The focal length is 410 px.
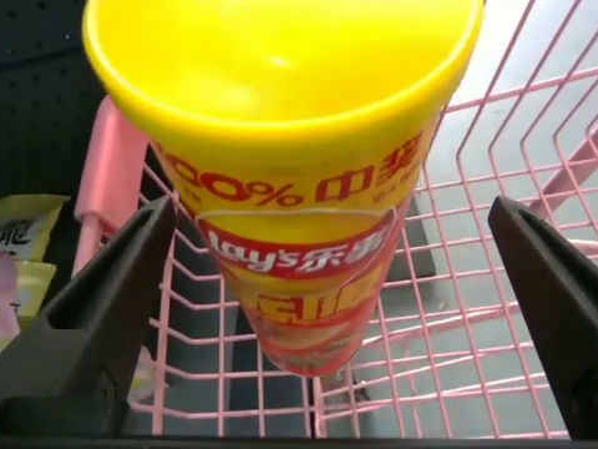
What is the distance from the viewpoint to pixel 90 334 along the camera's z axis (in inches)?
2.97

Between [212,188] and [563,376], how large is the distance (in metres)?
0.082

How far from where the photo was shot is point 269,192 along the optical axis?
2.91 inches

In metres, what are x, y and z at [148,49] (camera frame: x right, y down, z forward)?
(-0.028, -0.033, 0.076)

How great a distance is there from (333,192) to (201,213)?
3.2 cm

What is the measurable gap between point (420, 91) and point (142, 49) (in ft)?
0.166

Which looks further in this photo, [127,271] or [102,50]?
[127,271]

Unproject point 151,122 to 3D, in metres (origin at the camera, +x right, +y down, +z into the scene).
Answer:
(-0.023, -0.016, 0.064)

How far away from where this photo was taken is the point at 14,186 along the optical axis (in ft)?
1.493

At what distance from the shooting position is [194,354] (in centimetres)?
35.8

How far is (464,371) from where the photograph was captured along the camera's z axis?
0.792 m

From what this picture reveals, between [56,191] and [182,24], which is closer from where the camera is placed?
[182,24]

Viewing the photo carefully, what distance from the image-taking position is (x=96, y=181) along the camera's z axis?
179 millimetres

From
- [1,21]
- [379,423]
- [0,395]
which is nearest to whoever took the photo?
[0,395]

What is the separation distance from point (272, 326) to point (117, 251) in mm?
71

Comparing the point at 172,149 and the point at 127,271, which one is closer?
the point at 172,149

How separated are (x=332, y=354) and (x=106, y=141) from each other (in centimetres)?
14.4

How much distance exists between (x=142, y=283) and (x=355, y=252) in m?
0.053

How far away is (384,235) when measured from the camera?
0.104 meters

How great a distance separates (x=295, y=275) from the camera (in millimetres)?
106

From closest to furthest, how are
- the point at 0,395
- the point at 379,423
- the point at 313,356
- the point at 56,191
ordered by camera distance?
the point at 0,395
the point at 313,356
the point at 56,191
the point at 379,423

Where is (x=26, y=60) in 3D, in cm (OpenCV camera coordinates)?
(-21.0, -12.6, 31.6)

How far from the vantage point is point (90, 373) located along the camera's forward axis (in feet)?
0.244
